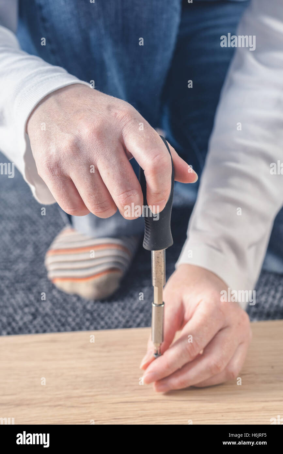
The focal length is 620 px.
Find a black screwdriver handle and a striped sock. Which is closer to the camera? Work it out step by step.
Black screwdriver handle: pixel (151, 220), depth ≈ 44.1 cm
Striped sock: pixel (88, 263), depth ≈ 80.4 cm
Depths: 44.1 < 80.4
Closer to the camera: black screwdriver handle
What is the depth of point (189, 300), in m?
0.556
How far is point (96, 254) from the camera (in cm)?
81.7
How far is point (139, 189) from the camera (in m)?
0.423
